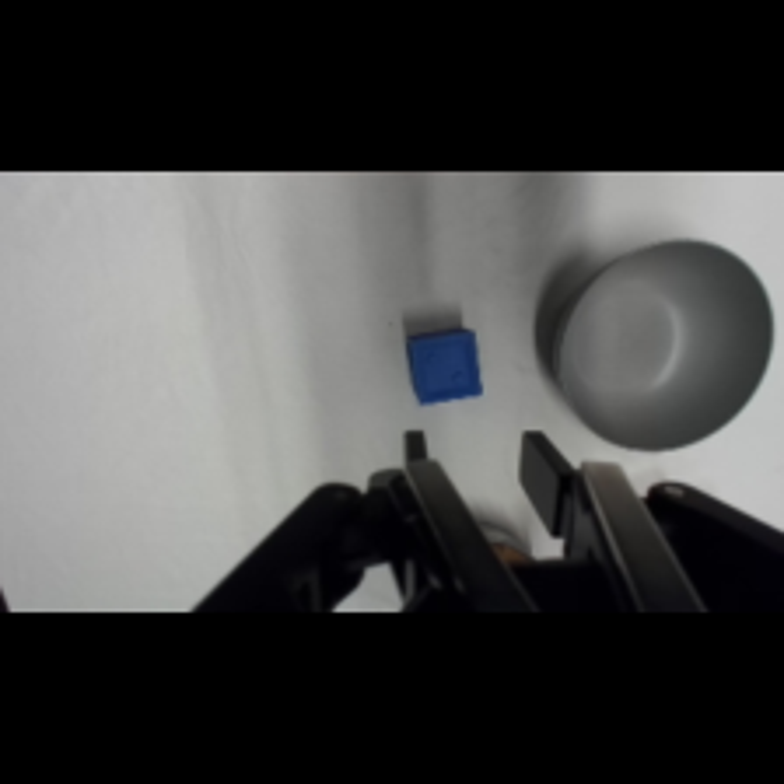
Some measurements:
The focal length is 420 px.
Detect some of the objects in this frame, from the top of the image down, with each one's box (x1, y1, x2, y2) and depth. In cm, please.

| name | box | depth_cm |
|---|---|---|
| gray bowl | [556, 242, 774, 452] | 41.3 |
| blue cube | [410, 329, 483, 406] | 36.7 |

